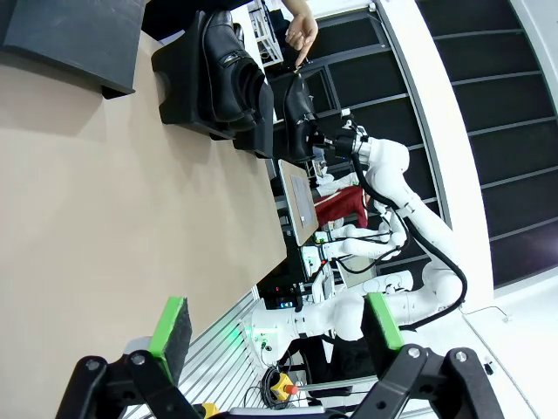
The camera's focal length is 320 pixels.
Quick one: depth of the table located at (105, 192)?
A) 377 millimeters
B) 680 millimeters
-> A
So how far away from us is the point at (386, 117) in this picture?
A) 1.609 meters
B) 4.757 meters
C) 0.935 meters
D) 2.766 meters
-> B
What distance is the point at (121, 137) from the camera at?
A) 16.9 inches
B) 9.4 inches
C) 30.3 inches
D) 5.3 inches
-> A
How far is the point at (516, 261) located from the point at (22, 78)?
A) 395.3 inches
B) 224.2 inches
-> B
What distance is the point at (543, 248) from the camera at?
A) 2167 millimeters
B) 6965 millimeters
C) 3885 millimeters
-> C
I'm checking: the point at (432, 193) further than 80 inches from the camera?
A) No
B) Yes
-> B
